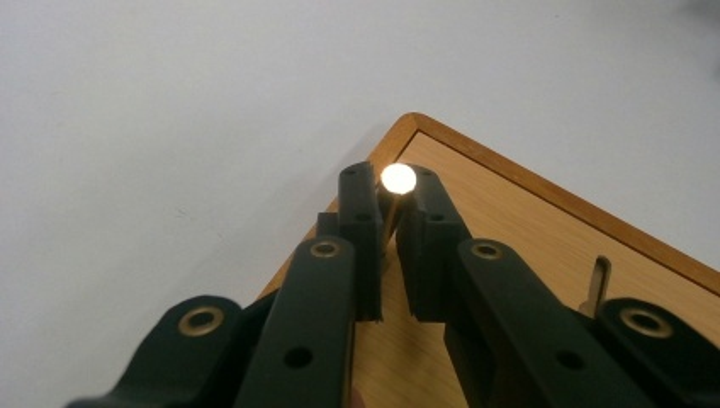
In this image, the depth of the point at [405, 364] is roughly 103 millimetres.
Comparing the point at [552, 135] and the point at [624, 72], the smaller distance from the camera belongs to the point at [552, 135].
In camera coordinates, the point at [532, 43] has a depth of 218 millimetres.
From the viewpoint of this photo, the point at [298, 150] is 154 millimetres away.
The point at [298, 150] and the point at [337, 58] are 62 millimetres apart.
